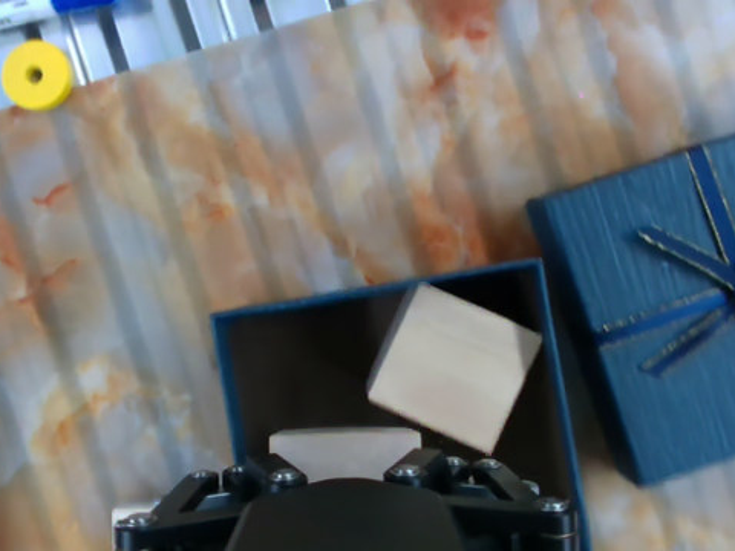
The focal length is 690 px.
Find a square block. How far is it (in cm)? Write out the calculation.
Pixel: (458, 352)
Edges: (390, 339), (516, 394)
Apparent span = √((516 − 390)² + (394 − 339)²) = 137 px
Physical span ≈ 6.1 cm
Depth = focal length × physical span ÷ apparent span = 690 × 6.1 ÷ 137 = 30.7 cm
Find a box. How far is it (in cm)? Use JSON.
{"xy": [700, 316], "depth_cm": 33.2}
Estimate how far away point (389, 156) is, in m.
0.37
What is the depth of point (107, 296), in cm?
37.4
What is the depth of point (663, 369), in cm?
33.4
